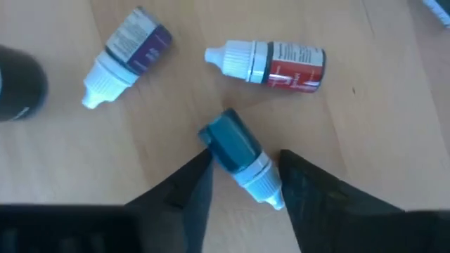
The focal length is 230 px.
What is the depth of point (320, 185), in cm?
7.1
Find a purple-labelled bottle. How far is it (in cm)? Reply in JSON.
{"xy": [130, 49], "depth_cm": 9.0}
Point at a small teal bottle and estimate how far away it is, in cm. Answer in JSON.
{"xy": [235, 150], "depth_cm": 9.2}
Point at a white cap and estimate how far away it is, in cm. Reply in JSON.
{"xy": [264, 184], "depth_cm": 9.5}
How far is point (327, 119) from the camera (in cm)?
10.5
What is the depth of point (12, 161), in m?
0.113
